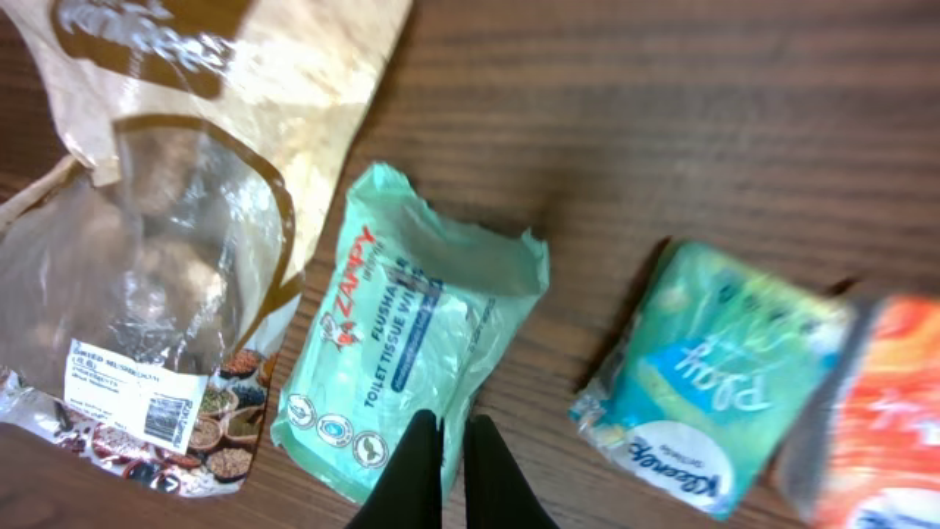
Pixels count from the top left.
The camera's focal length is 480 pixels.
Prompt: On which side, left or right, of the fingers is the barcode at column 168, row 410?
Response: left

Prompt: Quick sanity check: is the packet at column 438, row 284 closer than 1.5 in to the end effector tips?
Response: nope

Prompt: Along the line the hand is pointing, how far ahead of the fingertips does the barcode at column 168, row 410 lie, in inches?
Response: around 2.8 in

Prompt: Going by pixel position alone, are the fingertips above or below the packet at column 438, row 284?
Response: below

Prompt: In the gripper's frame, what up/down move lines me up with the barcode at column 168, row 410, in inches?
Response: 2.3 in down

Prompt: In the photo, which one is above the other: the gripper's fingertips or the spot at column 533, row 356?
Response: the spot at column 533, row 356

